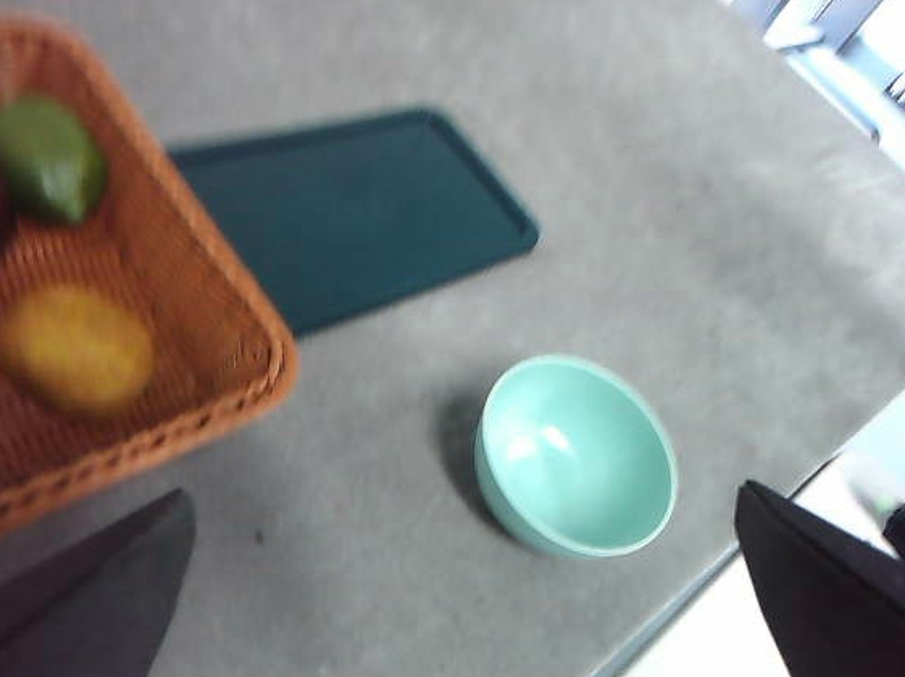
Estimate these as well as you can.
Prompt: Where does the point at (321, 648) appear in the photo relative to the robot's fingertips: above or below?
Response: below

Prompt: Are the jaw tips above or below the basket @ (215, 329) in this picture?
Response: below

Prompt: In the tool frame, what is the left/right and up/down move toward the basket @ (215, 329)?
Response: 13.4 cm to the left, then 6.3 cm down

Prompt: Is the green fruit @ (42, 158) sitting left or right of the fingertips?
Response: left

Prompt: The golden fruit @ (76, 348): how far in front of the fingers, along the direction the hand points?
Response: 20.4 cm

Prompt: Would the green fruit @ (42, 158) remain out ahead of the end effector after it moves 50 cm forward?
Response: no

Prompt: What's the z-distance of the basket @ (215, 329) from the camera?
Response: 38.4 cm

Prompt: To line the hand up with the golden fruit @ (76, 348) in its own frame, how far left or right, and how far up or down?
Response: 17.8 cm to the left, then 5.4 cm down

